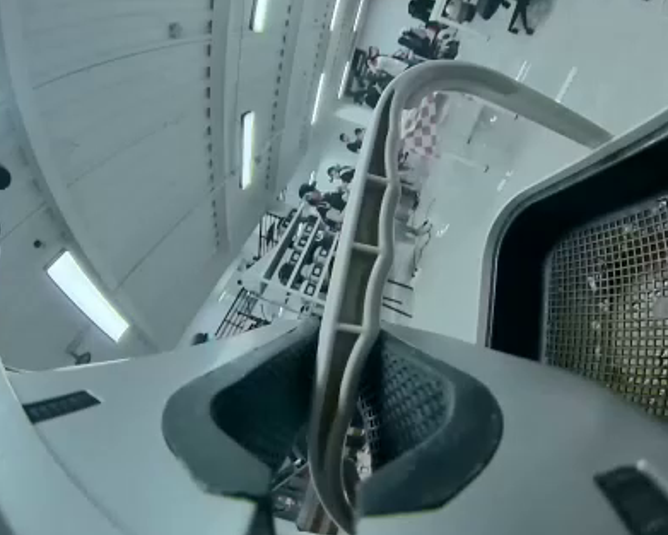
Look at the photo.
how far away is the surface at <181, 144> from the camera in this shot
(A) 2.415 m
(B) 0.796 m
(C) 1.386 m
(A)
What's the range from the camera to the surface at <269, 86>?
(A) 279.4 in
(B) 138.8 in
(B)
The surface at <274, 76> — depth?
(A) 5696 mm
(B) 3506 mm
(B)
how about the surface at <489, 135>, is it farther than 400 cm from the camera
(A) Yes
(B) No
(B)
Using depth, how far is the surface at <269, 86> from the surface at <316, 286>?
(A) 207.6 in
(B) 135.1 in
(B)
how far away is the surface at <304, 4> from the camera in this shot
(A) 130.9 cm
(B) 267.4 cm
(B)
